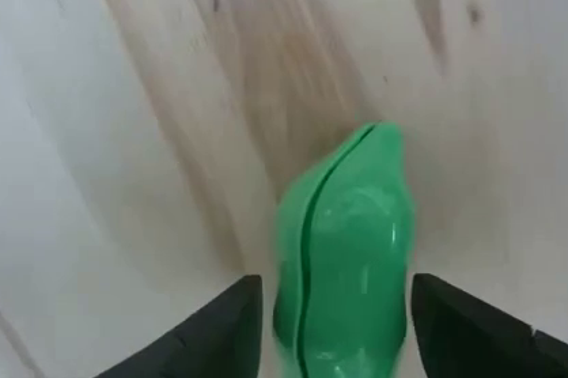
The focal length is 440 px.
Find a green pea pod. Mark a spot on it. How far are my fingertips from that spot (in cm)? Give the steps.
Where the fingertips would meet: at (338, 289), depth ≈ 10.9 cm
Green pea pod: at (345, 267), depth ≈ 9.3 cm
Forward = object depth − fingertip depth = 9.3 − 10.9 = -1.6 cm
Right of the fingertips ≈ 0.0 cm
Down from the fingertips ≈ -0.7 cm
Straight-line distance = √(forward² + right² + down²) = √((-1.6)² + 0.0² + (-0.7)²) = 1.7 cm
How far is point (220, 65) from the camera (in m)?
0.10
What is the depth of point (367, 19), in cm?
10.3
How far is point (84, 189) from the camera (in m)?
0.11
